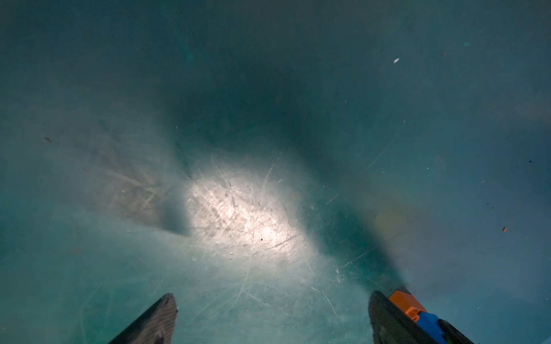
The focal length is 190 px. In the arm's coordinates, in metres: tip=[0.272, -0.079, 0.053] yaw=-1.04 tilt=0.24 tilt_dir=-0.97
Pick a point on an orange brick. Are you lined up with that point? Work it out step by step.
Orange brick: at (407, 304)
Where the gripper would land: (258, 235)
Offset right in the picture ~ 0.141 m
Offset up in the picture ~ -0.096 m
Picture right, in the arm's axes = (cos(yaw), sin(yaw)) = (cos(-1.04), sin(-1.04)) = (0.506, -0.862)
Picture up, in the arm's axes = (-sin(yaw), cos(yaw)) = (0.862, 0.506)
Move = offset right * picture right + offset up * picture up = 0.141 * (0.506, -0.862) + (-0.096) * (0.862, 0.506) = (-0.011, -0.170) m
New position = tip + move = (0.272, -0.079) + (-0.011, -0.170) = (0.261, -0.249) m
Distance to move = sqrt((-0.011)**2 + (-0.170)**2) = 0.170 m
Lined up (within 0.02 m)? 0.170 >= 0.02, so no
